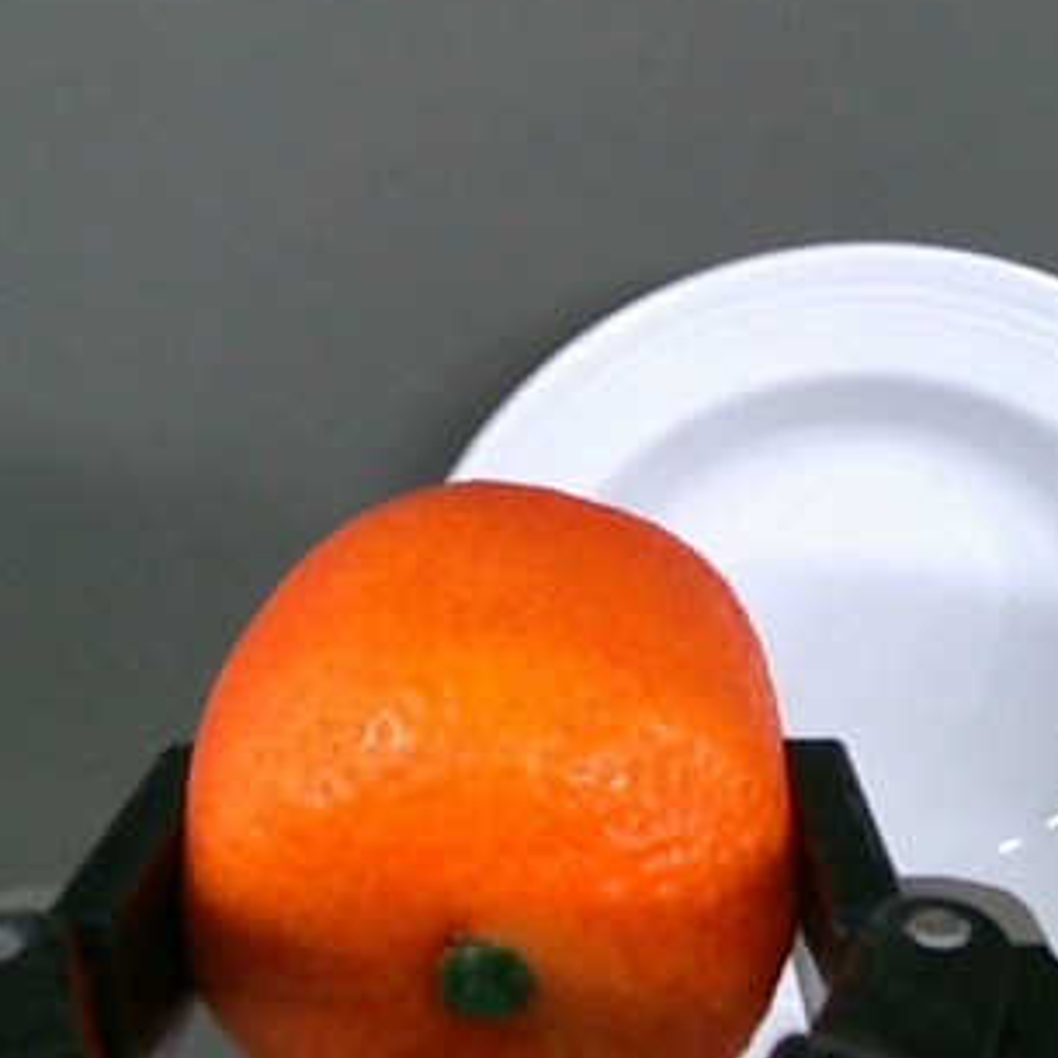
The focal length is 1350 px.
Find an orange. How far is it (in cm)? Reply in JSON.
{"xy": [487, 813], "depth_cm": 11.9}
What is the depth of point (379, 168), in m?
0.336
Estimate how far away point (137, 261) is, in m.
0.345
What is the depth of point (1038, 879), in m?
0.342
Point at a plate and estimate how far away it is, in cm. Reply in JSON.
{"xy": [1000, 546], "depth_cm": 33.2}
